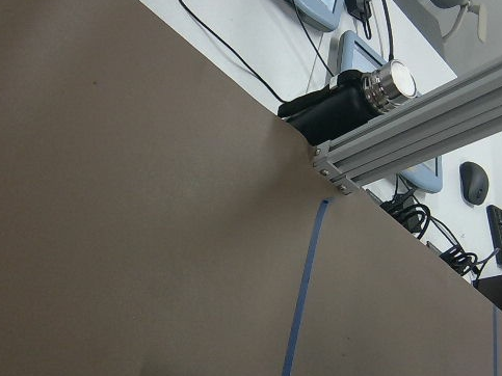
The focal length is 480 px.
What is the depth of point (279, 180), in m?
0.533
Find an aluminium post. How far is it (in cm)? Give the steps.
Location: (444, 114)
Endpoints: (449, 82), (477, 140)
Size in pixels = sqrt((477 - 449)^2 + (140 - 82)^2) = 64 px
Physical size ≈ 6.4 cm
Depth = focal length * physical size / size in pixels = 480 * 6.4 / 64 = 48.0 cm
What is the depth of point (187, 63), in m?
0.496
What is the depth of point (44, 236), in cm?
34.9
